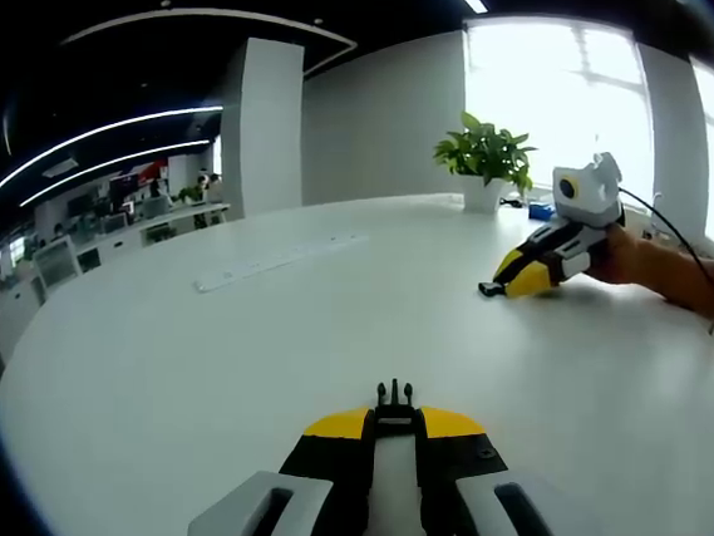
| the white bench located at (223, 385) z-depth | 146 mm |
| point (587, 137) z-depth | 1337 mm |
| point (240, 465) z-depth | 93 mm |
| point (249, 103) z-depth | 2003 mm |
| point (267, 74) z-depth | 1994 mm |
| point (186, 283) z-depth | 324 mm |
